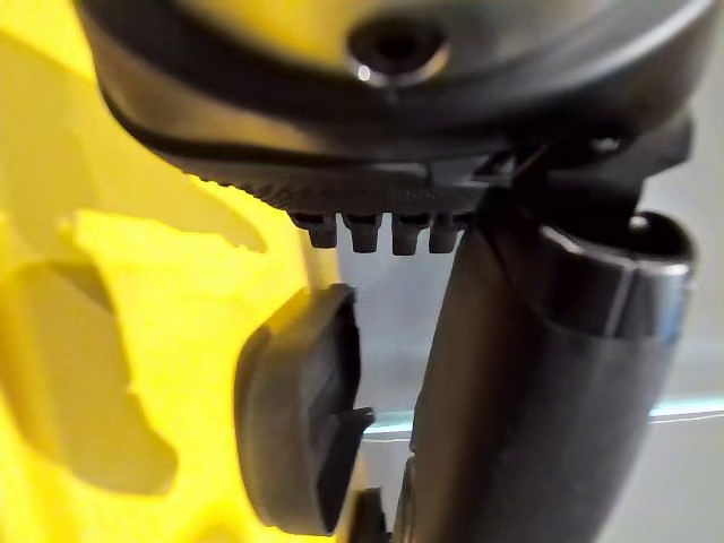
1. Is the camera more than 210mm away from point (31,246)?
No.
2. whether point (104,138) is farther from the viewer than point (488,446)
Yes.
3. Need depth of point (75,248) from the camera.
115mm.
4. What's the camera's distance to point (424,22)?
38mm.
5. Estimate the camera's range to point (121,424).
125mm.
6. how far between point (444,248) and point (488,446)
85mm.
